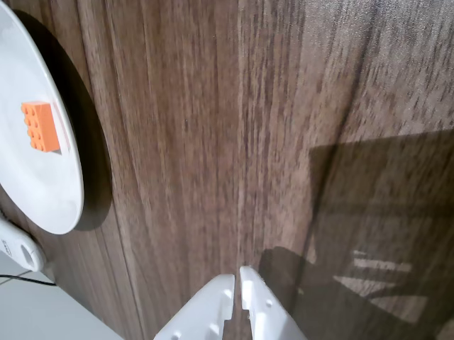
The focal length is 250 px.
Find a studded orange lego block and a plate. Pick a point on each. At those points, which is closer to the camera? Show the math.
Studded orange lego block: pixel (38, 120), depth ≈ 15.2 cm
Plate: pixel (43, 182), depth ≈ 19.9 cm
Depths: 15.2 < 19.9
Closer to the camera: studded orange lego block
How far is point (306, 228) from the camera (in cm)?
9.9
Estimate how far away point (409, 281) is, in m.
0.084
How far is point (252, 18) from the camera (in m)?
0.083
